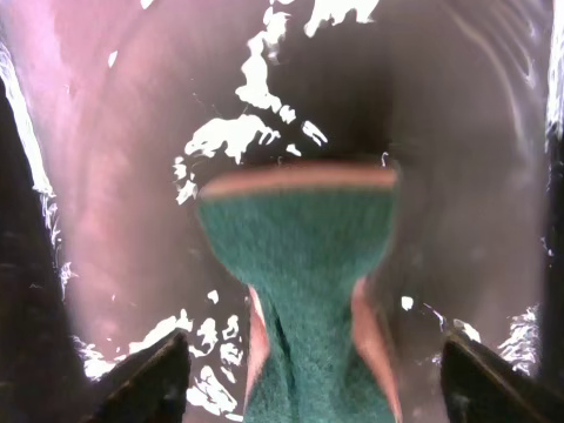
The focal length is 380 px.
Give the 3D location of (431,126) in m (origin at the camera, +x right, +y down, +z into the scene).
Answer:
(0.047, -0.027, 0.116)

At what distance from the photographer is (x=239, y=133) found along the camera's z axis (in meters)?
0.124

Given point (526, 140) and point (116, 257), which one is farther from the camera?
point (116, 257)

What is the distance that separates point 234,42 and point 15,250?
0.097 meters

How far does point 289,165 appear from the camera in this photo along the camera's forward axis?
12.5cm

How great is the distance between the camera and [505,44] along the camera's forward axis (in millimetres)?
106

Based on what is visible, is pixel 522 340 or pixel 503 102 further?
pixel 522 340

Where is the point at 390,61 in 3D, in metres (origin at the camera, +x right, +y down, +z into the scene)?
(0.033, -0.045, 0.112)

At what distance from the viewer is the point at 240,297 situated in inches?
5.58

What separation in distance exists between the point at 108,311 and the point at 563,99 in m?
0.172

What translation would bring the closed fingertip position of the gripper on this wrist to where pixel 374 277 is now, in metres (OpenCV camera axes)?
(0.025, -0.011, 0.039)

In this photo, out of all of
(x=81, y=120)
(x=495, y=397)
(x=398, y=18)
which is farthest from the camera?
(x=81, y=120)

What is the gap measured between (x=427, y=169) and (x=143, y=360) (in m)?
0.096

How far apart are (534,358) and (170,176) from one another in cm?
14.7

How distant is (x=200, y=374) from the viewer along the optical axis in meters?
0.154

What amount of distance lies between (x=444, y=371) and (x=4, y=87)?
154 mm

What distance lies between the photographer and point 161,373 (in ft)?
0.264

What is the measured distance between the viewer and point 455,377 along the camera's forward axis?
0.270 ft

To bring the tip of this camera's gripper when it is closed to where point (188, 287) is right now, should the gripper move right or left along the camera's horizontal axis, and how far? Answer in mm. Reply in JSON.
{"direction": "left", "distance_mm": 42}

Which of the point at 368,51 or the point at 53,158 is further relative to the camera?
the point at 53,158

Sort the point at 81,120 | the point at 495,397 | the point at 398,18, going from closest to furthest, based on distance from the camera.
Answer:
the point at 495,397, the point at 398,18, the point at 81,120

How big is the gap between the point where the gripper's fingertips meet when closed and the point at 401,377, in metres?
0.070

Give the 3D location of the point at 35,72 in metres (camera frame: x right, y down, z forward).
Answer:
(-0.077, -0.044, 0.126)

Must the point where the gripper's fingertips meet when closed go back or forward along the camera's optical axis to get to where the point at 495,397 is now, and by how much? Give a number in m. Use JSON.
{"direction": "back", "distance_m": 0.030}

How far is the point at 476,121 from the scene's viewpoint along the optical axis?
0.114 metres

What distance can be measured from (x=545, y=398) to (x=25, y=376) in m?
0.149

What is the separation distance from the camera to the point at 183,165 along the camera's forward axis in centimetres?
13.0
